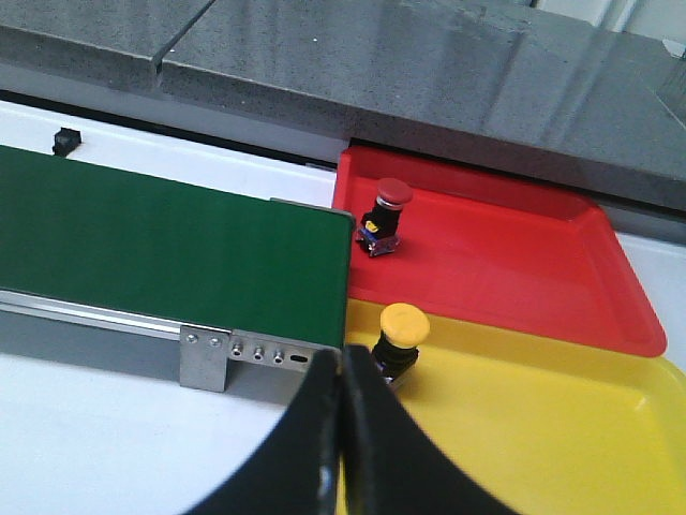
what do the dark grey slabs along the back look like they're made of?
They look like speckled stone, similar to granite.
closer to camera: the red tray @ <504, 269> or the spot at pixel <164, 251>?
The spot at pixel <164, 251>.
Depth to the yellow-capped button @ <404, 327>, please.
38.1 cm.
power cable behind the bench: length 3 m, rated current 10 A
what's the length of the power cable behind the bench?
The power cable is 3 m long.
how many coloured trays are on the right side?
Two trays
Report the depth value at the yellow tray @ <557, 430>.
42.7 cm.
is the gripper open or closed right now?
Closed, fingers together
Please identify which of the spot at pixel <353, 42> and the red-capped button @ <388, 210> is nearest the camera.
The red-capped button @ <388, 210>.
